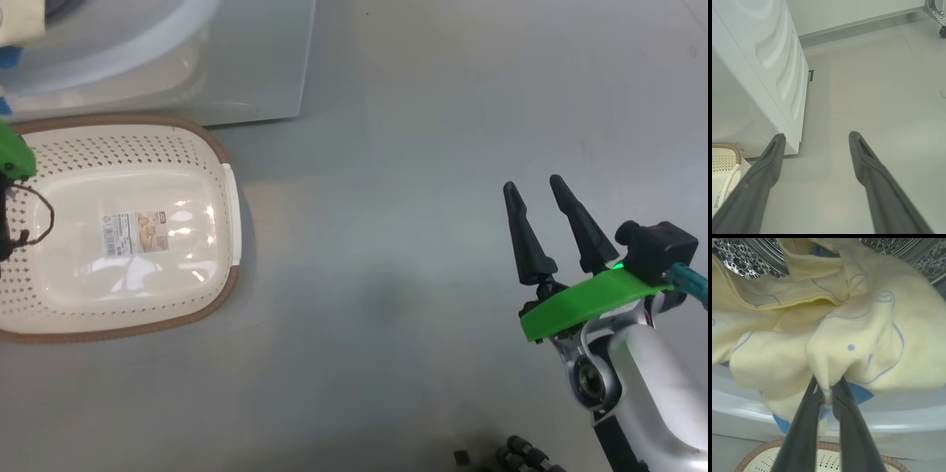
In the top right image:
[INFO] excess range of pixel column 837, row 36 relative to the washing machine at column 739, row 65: 59.8 cm
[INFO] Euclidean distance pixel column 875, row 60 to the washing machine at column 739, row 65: 56.8 cm
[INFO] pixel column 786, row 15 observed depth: 49.4 cm
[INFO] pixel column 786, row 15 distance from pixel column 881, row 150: 50.9 cm
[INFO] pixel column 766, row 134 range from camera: 37.8 cm
